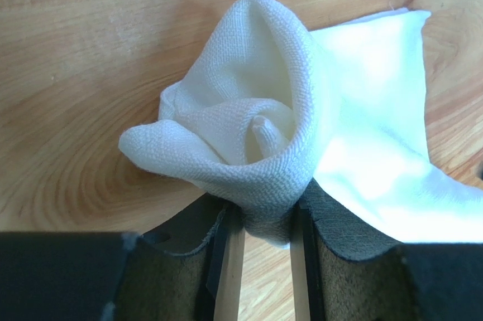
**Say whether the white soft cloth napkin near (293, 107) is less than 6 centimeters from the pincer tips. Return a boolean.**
True

